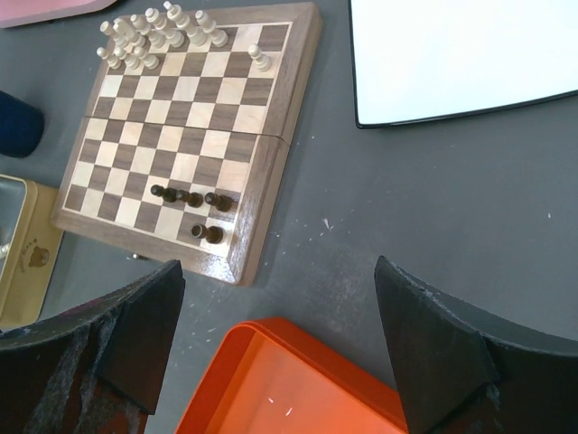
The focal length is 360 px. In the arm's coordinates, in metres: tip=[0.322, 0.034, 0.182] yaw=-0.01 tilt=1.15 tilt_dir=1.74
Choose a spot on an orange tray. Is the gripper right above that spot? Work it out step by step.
Orange tray: at (272, 380)
Where the gripper would land: (356, 289)
Error right in the picture: about -0.079 m
Error up in the picture: about -0.079 m
Picture right, in the arm's axes = (cos(yaw), sin(yaw)) = (cos(-0.01), sin(-0.01)) = (1.000, -0.010)
Picture up, in the arm's axes = (-sin(yaw), cos(yaw)) = (0.010, 1.000)
Move = error right * picture right + error up * picture up = -0.079 * (1.000, -0.010) + (-0.079) * (0.010, 1.000) = (-0.080, -0.078) m
Goal = tip + move = (0.322, 0.034) + (-0.080, -0.078) = (0.242, -0.044) m
Length of the move = sqrt((-0.080)^2 + (-0.078)^2) = 0.112 m
Lined up (within 0.02 m)? 0.112 >= 0.02, so no
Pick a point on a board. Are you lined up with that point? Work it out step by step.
Board: at (203, 122)
Where the gripper would land: (356, 289)
Error right in the picture: about -0.147 m
Error up in the picture: about 0.172 m
Picture right, in the arm's axes = (cos(yaw), sin(yaw)) = (cos(-0.01), sin(-0.01)) = (1.000, -0.010)
Picture up, in the arm's axes = (-sin(yaw), cos(yaw)) = (0.010, 1.000)
Move = error right * picture right + error up * picture up = -0.147 * (1.000, -0.010) + 0.172 * (0.010, 1.000) = (-0.145, 0.173) m
Goal = tip + move = (0.322, 0.034) + (-0.145, 0.173) = (0.177, 0.207) m
Length of the move = sqrt((-0.145)^2 + 0.173^2) = 0.226 m
Lined up (within 0.02 m)? 0.226 >= 0.02, so no
